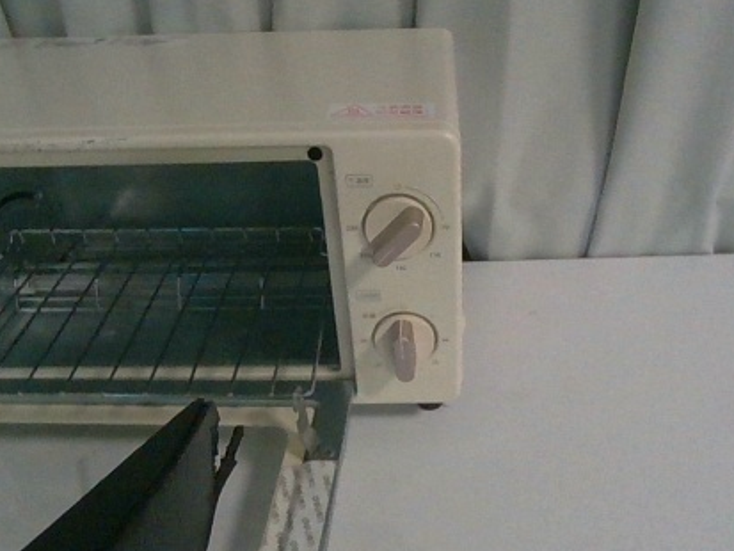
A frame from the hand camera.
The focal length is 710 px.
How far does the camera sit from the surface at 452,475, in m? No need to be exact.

Depth: 0.41 m.

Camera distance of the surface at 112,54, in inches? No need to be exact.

Roughly 19 in from the viewpoint.

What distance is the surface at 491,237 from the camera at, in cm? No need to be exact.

About 59 cm from the camera.

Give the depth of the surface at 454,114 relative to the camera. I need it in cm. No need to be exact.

I'd say 37 cm.

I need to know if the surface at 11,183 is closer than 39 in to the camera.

Yes

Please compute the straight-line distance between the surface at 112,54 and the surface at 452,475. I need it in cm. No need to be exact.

It comes to 35 cm.

